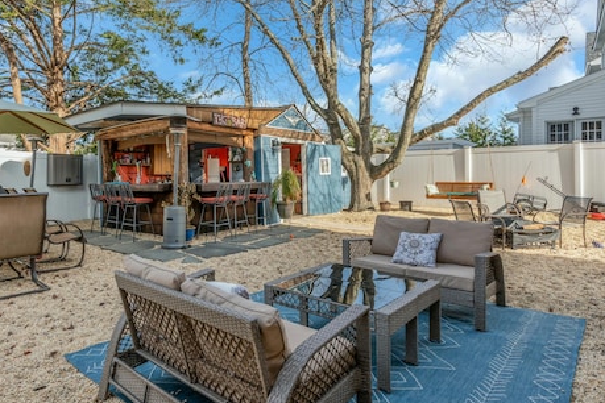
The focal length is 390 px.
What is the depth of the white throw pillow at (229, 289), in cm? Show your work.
Endpoints: (207, 281), (250, 295)
True span ≈ 23.8 cm
Apparent span = √((250 - 207)² + (295 - 281)²) = 45 px
Distance = focal length × true span / apparent span = 390 × 23.8 / 45 = 206.3 cm
